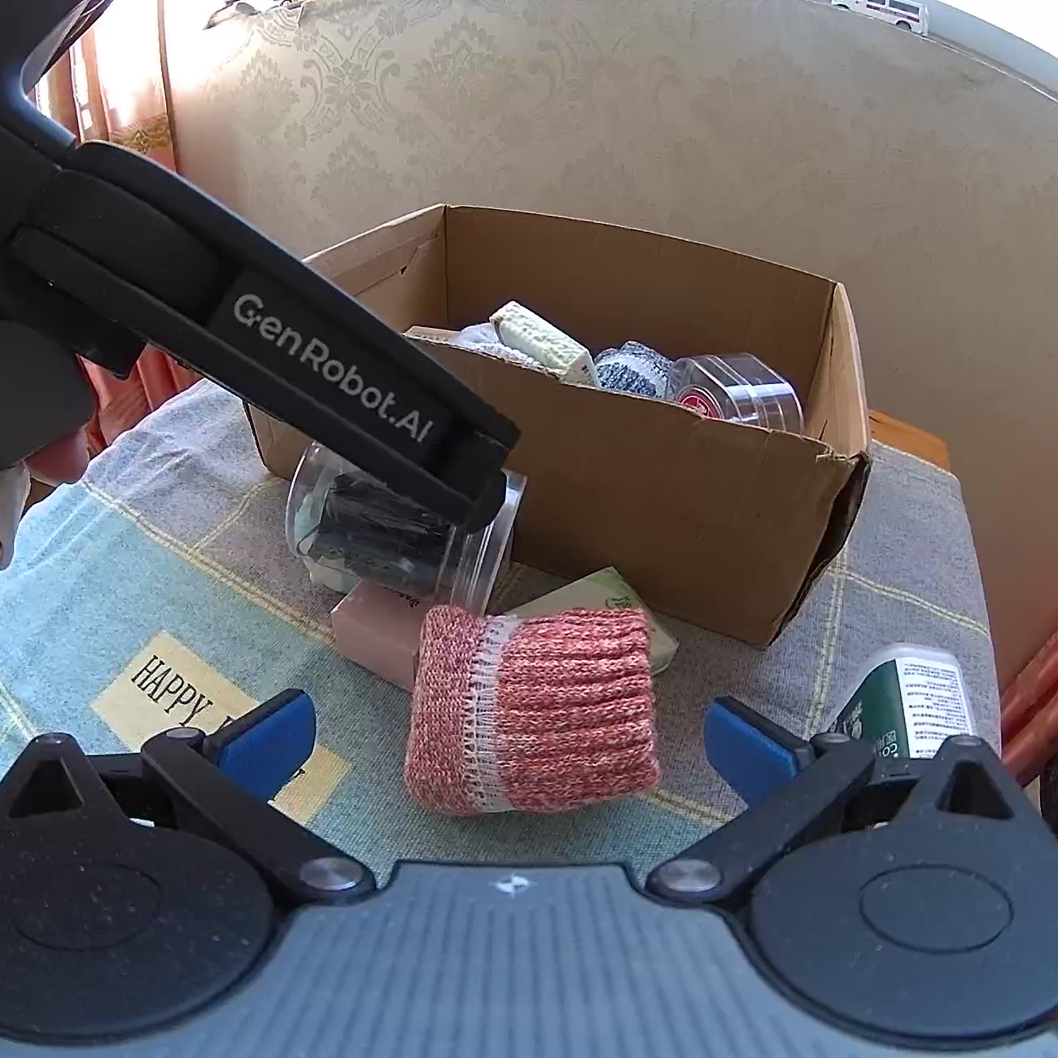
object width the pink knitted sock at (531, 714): 70 mm
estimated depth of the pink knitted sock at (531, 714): 165 mm
